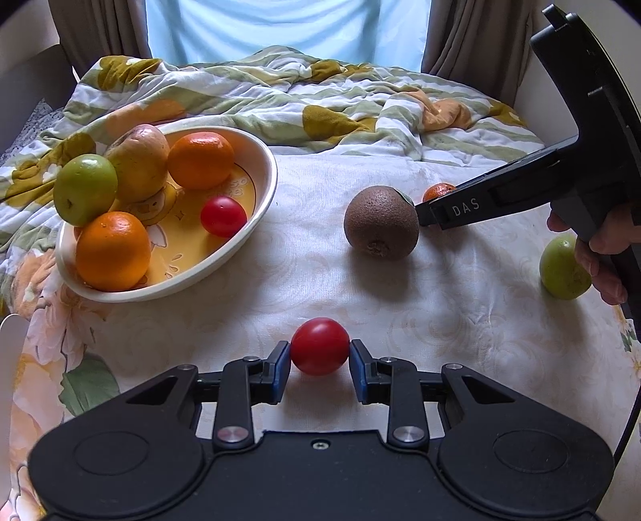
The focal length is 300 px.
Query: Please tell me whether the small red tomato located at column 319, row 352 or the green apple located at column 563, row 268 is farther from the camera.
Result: The green apple is deeper.
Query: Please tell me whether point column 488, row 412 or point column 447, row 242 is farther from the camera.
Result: Point column 447, row 242 is deeper.
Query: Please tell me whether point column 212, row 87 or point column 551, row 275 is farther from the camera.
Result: Point column 212, row 87 is deeper.
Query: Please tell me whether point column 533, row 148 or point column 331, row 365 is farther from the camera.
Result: Point column 533, row 148 is deeper.
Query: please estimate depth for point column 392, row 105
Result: I'd say 0.623 m.
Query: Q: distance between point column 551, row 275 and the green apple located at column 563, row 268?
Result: About 0.012 m, straight-line.
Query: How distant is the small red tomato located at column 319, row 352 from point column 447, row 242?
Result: Best guess: 0.145 m.
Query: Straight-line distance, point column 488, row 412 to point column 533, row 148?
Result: About 0.912 m.
